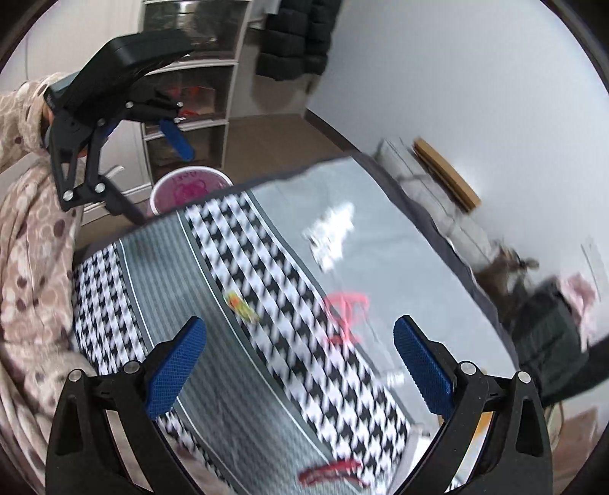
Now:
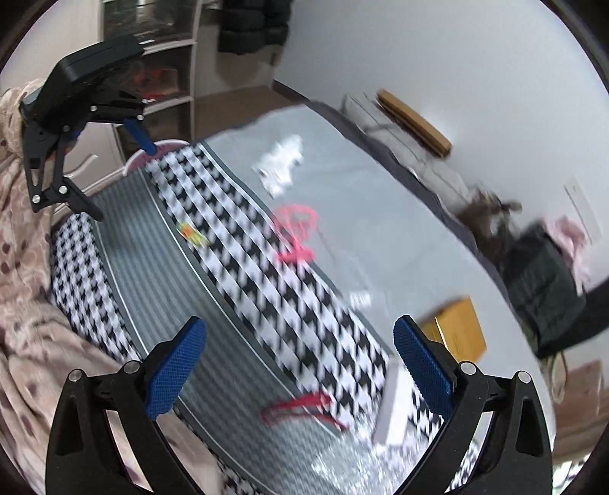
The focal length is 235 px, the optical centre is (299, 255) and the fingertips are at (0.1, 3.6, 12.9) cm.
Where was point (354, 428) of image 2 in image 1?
[374, 485]
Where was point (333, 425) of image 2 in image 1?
[357, 483]
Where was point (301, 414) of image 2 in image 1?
[333, 476]
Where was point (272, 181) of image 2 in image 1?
[323, 252]
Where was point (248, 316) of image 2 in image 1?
[296, 395]
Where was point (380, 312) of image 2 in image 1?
[409, 388]
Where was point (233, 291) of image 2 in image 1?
[282, 372]
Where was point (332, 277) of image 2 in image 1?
[374, 357]
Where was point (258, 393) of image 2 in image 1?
[297, 458]
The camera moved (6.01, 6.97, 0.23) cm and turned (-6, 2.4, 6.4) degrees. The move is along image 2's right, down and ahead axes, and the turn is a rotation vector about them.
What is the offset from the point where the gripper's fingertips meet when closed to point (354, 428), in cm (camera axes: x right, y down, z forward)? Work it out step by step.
In image 1: (374, 485)
Lens distortion: too large to triangulate
Depth by eye ≈ 22.3 cm
Right of the camera ≈ 6.7 cm
Down from the camera ≈ 21.1 cm
From the fingertips = (right, down, depth) − fingertips = (6.7, 21.1, 22.3) − (0.1, 3.6, 12.9) = (6.6, 17.5, 9.4) cm
Between the fingers? no
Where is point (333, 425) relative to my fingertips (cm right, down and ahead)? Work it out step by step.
In image 1: (357, 483)
Lens distortion: too large to triangulate
Depth by eye ≈ 22.2 cm
Right of the camera ≈ 4.1 cm
Down from the camera ≈ 20.0 cm
From the fingertips = (right, down, depth) − fingertips = (4.1, 20.0, 22.2) − (0.1, 3.6, 12.9) = (4.0, 16.4, 9.3) cm
Between the fingers? no
